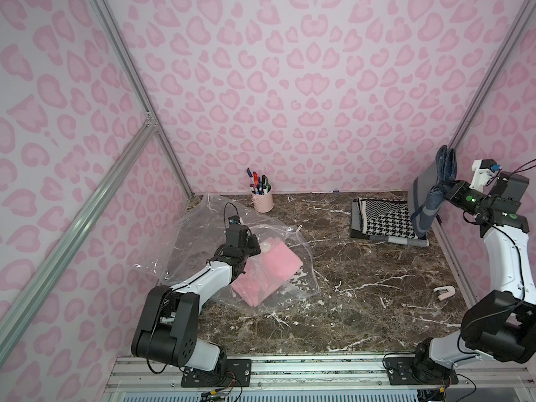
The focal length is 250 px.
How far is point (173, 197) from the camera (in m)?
1.14
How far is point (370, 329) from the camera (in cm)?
83.3
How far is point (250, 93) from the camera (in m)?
0.92
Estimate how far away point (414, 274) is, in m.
0.96
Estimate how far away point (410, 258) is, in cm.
100.3
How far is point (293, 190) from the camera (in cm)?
126.9
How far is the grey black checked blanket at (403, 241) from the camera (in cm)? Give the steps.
Opposite edges: (377, 240), (429, 242)
True size ≈ 20.2 cm
Size in pixels = √((429 − 377)² + (242 − 240)²) = 52 px
Depth = focal length × true size / size in pixels = 250 × 20.2 / 52 = 97.1 cm
